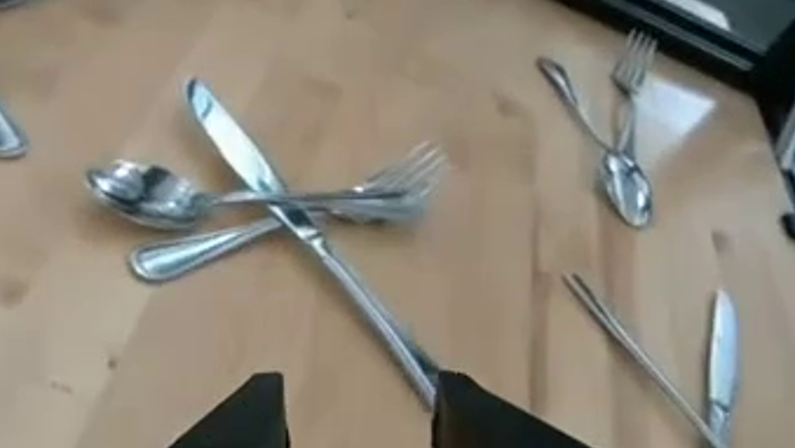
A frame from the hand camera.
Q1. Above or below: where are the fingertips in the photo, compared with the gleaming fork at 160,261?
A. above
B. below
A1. B.

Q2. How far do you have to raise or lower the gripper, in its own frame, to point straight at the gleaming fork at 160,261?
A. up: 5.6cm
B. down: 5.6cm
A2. B.

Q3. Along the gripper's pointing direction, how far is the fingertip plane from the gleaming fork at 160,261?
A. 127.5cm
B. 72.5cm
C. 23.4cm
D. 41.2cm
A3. C.

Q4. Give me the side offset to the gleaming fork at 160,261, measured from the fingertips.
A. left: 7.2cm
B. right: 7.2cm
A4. A.

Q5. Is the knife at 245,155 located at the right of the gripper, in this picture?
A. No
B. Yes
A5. A.

